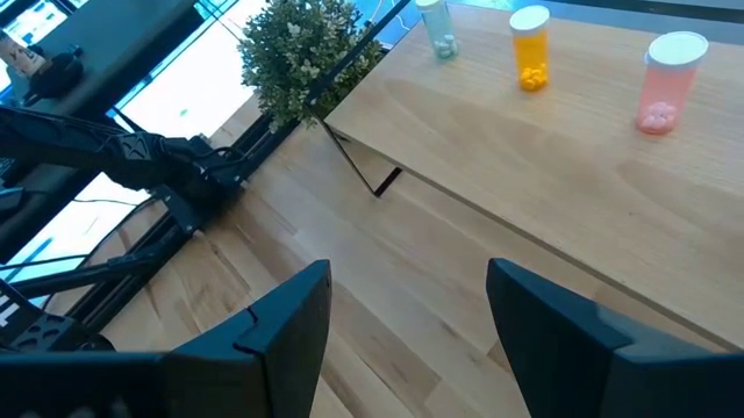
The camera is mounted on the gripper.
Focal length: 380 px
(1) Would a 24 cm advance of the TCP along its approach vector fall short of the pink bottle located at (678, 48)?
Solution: No.
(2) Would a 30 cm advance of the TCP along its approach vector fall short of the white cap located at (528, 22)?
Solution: No.
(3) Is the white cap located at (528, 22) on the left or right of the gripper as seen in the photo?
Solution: right
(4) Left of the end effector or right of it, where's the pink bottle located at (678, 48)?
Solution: right
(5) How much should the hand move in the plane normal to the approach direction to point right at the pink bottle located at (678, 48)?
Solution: Right 15.4 cm, up 6.7 cm.
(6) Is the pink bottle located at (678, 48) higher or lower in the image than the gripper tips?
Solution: Higher.
